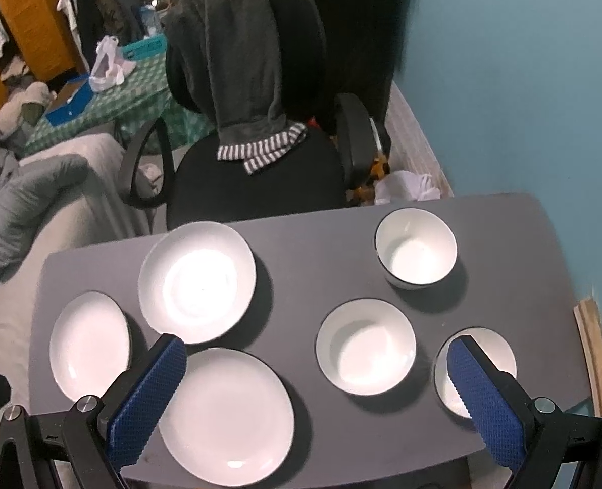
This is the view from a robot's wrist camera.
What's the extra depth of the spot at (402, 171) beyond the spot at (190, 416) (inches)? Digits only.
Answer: 21.2
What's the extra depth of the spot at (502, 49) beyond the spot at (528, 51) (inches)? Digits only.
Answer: 2.6
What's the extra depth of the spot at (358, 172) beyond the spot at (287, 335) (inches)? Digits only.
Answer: 8.2
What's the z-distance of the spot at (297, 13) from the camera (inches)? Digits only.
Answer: 23.6
